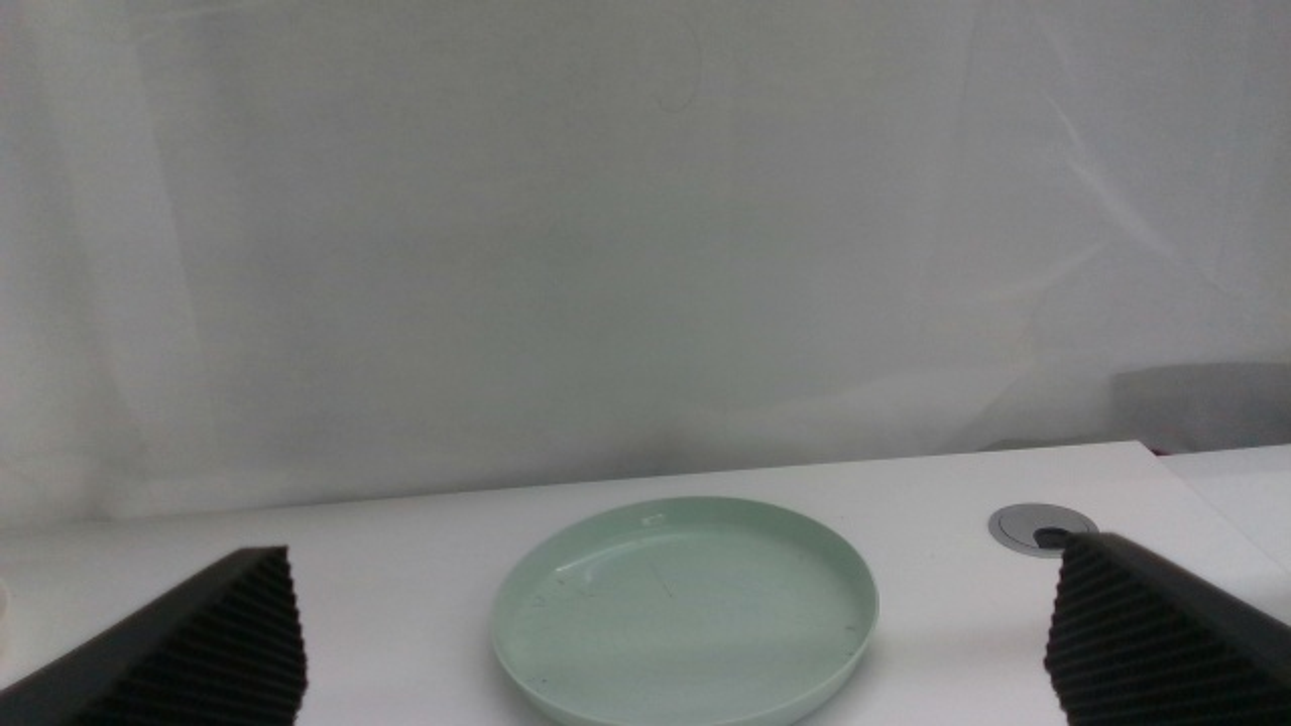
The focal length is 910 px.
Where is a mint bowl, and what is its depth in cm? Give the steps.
Pixel: (686, 608)
Opposite edges: (493, 611), (878, 611)
Size in the image = 878 − 493 = 385 px
Physical size ≈ 18.5 cm
Distance = focal length × physical size / size in the image = 910 × 18.5 / 385 = 43.7 cm
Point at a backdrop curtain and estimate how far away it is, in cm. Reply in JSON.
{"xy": [646, 224], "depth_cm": 57.0}
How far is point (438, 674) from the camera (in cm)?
42.6
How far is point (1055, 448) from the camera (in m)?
0.608
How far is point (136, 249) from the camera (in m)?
0.552
